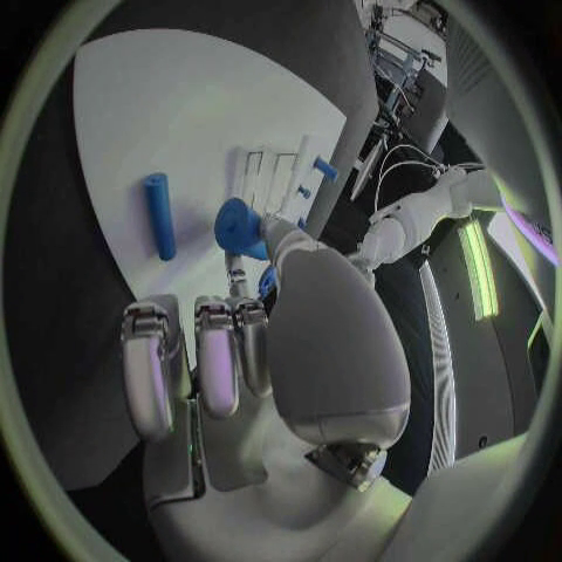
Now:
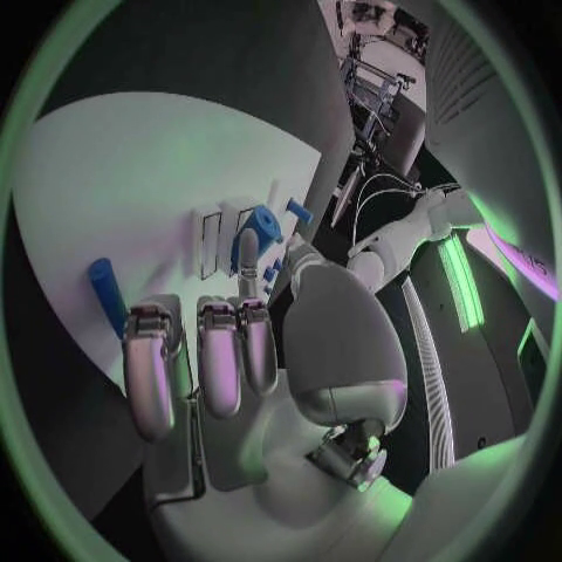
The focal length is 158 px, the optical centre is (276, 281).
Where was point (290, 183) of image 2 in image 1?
[318, 141]
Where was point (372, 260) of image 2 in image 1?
[394, 228]
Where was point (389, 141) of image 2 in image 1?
[413, 116]
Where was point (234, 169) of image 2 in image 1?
[274, 116]
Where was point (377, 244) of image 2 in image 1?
[399, 212]
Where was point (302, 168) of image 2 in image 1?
[329, 128]
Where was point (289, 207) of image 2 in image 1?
[316, 164]
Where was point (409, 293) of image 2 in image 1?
[426, 277]
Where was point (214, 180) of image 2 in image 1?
[258, 123]
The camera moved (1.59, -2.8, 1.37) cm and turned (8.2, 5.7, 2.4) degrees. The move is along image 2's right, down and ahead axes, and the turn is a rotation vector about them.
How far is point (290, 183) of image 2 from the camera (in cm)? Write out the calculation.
In image 1: (318, 141)
Lens distortion: too large to triangulate
Depth by eye ≈ 21.6 cm
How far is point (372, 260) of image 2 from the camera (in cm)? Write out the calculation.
In image 1: (394, 228)
Lens distortion: too large to triangulate
Depth by eye ≈ 31.1 cm
